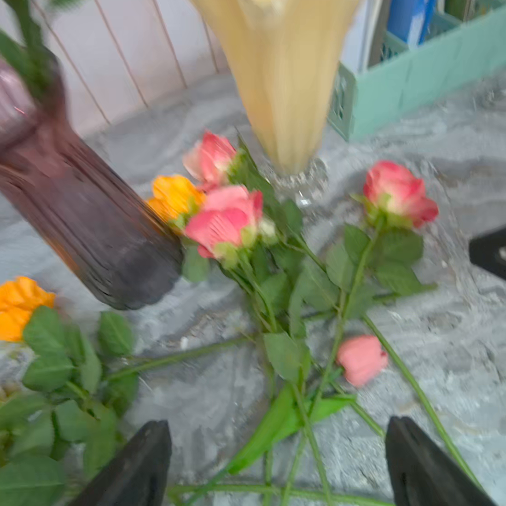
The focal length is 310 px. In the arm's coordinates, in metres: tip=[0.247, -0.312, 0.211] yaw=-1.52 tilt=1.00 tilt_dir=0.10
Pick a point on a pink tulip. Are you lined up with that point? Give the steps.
Pink tulip: pixel (360, 352)
Where the gripper would land, going straight down: (297, 440)
Error right in the picture ≈ 0.058 m
Error up in the picture ≈ 0.061 m
Picture right, in the arm's axes = (cos(yaw), sin(yaw)) = (cos(-1.52), sin(-1.52)) = (0.051, -0.999)
Picture up, in the arm's axes = (-sin(yaw), cos(yaw)) = (0.999, 0.051)
Move = error right × picture right + error up × picture up = 0.058 × (0.051, -0.999) + 0.061 × (0.999, 0.051) = (0.064, -0.055) m
New position = tip + move = (0.247, -0.312) + (0.064, -0.055) = (0.311, -0.367) m
Distance to move = √(0.064² + (-0.055)²) = 0.084 m
Lined up (within 0.02 m)? 0.084 ≥ 0.02, so no
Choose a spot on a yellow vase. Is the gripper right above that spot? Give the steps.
Yellow vase: pixel (277, 16)
Where the gripper would land, going straight down: (297, 440)
Error right in the picture ≈ 0.002 m
Error up in the picture ≈ 0.203 m
Picture right, in the arm's axes = (cos(yaw), sin(yaw)) = (cos(-1.52), sin(-1.52)) = (0.051, -0.999)
Picture up, in the arm's axes = (-sin(yaw), cos(yaw)) = (0.999, 0.051)
Move = error right × picture right + error up × picture up = 0.002 × (0.051, -0.999) + 0.203 × (0.999, 0.051) = (0.203, 0.008) m
New position = tip + move = (0.247, -0.312) + (0.203, 0.008) = (0.450, -0.304) m
Distance to move = √(0.203² + 0.008²) = 0.203 m
Lined up (within 0.02 m)? 0.203 ≥ 0.02, so no
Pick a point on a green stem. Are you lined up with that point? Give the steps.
Green stem: pixel (406, 373)
Where the gripper would land, going straight down: (297, 440)
Error right in the picture ≈ 0.100 m
Error up in the picture ≈ 0.048 m
Picture right, in the arm's axes = (cos(yaw), sin(yaw)) = (cos(-1.52), sin(-1.52)) = (0.051, -0.999)
Picture up, in the arm's axes = (-sin(yaw), cos(yaw)) = (0.999, 0.051)
Move = error right × picture right + error up × picture up = 0.100 × (0.051, -0.999) + 0.048 × (0.999, 0.051) = (0.053, -0.097) m
New position = tip + move = (0.247, -0.312) + (0.053, -0.097) = (0.300, -0.409) m
Distance to move = √(0.053² + (-0.097)²) = 0.111 m
Lined up (within 0.02 m)? 0.111 ≥ 0.02, so no
